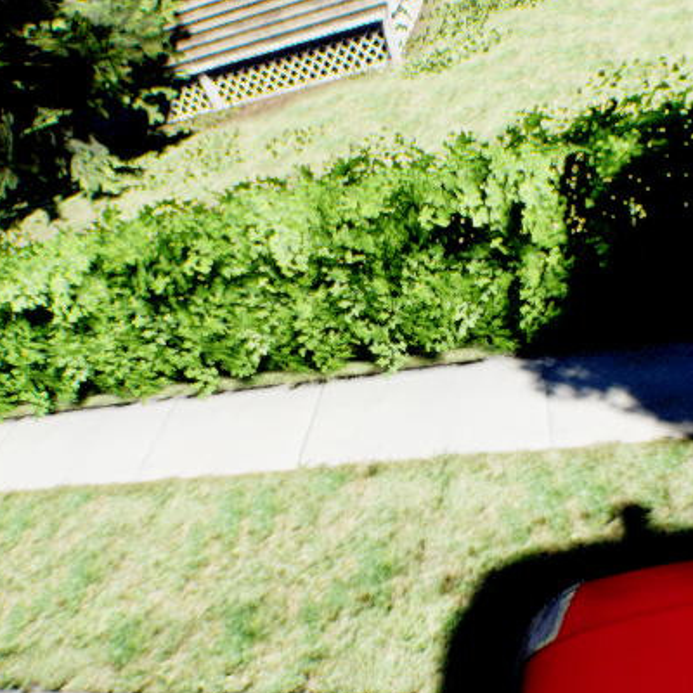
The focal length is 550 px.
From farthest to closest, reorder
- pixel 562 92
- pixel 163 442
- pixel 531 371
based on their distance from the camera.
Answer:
1. pixel 562 92
2. pixel 163 442
3. pixel 531 371

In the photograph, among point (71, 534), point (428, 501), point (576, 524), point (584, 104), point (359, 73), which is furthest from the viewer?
point (359, 73)

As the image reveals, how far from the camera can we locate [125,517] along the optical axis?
5250 mm

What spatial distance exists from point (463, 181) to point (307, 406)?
254cm

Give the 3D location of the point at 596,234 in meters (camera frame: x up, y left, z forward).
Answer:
(0.87, -1.99, 4.33)

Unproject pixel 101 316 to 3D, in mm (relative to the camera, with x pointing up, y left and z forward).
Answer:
(243, 2406, 6040)

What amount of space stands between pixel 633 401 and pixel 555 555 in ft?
5.11

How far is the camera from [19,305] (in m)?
5.75

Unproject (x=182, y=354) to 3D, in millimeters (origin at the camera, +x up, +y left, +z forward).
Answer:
(-134, 1689, 6201)

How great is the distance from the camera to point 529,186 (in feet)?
13.8

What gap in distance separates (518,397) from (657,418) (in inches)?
45.1

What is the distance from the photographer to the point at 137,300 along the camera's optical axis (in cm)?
596

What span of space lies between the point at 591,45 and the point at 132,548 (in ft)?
39.7

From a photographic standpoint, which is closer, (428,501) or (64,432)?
(428,501)

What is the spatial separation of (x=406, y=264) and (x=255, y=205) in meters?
1.35

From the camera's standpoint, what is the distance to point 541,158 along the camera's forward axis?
4.30 meters

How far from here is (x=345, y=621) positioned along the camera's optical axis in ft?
12.0

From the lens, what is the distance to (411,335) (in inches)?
217

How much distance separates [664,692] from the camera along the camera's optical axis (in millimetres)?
1925

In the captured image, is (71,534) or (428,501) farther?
(71,534)

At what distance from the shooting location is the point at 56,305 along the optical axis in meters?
5.71

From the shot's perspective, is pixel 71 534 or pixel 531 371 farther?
pixel 71 534

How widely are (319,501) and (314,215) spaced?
2439 mm
